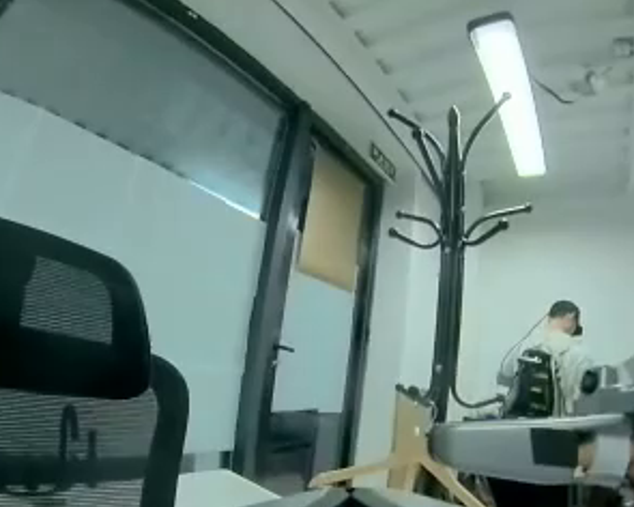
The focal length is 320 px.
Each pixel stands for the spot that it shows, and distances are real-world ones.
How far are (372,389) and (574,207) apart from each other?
2.304 meters

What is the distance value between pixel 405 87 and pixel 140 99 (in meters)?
1.591

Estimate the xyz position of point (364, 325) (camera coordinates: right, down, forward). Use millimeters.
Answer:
(334, 507, 2257)

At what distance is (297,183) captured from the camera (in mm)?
1927

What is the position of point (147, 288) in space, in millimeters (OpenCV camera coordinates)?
(-695, 121, 1276)

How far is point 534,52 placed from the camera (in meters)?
1.596

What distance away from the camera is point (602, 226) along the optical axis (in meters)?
2.126

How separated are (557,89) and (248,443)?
2786 mm

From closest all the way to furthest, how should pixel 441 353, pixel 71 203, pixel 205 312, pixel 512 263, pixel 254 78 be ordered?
pixel 441 353
pixel 71 203
pixel 205 312
pixel 254 78
pixel 512 263

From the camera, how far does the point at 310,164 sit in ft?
6.796

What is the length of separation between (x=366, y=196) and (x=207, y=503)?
7.294 feet

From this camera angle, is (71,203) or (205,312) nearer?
(71,203)

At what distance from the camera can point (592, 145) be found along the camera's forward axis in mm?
2039

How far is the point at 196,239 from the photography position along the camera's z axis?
1480 millimetres

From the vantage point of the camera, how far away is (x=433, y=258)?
2584mm

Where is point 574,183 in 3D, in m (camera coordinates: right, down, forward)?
(2.200, -0.729, 2.391)

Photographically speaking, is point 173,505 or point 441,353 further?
point 441,353

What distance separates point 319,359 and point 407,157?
162.3cm

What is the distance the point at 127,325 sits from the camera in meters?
0.342

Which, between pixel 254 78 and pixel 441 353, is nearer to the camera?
pixel 441 353

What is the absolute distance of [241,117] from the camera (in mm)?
1815

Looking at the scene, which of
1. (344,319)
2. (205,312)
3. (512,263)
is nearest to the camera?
(205,312)

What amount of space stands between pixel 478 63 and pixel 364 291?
1.680m
